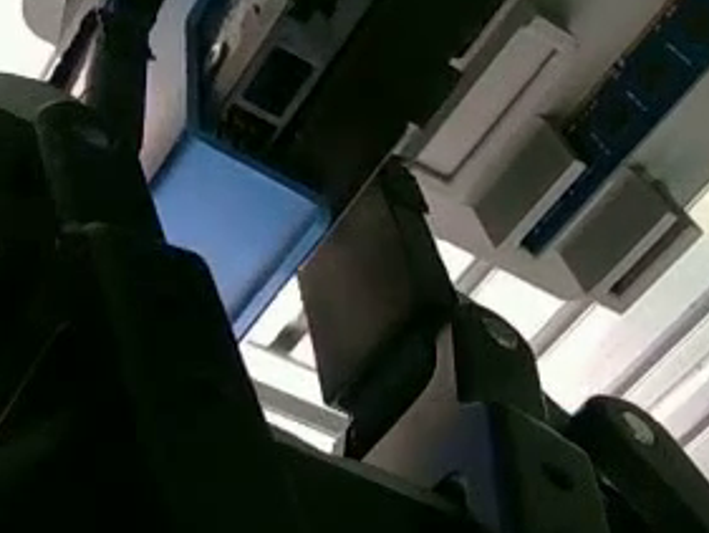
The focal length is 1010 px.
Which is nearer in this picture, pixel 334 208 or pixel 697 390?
pixel 334 208

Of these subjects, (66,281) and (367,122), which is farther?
(367,122)

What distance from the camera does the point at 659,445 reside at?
0.121m

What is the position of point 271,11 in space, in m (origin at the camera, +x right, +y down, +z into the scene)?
(-0.010, -0.031, 0.119)

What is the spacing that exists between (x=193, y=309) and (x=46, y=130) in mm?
34

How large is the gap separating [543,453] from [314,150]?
0.152 feet

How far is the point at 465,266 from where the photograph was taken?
1.125 feet

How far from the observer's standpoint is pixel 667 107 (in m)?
0.280

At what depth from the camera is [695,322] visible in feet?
1.236

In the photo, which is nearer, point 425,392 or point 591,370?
point 425,392

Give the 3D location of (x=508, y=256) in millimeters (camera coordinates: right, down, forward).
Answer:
(47, -4, 332)

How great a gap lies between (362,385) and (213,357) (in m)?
0.050

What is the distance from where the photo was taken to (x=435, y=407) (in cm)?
11.5

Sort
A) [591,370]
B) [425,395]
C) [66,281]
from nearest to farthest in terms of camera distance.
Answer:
[66,281], [425,395], [591,370]

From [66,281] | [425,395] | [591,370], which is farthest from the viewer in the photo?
[591,370]

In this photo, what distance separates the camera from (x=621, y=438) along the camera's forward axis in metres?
0.119

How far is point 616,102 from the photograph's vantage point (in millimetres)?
294

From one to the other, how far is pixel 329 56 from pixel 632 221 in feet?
0.701

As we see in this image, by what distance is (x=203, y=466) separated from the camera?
73 millimetres

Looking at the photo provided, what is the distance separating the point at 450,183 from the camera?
0.989 ft

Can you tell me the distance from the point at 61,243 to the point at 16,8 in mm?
196

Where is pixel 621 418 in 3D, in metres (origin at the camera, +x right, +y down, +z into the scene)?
(0.030, 0.017, 0.123)
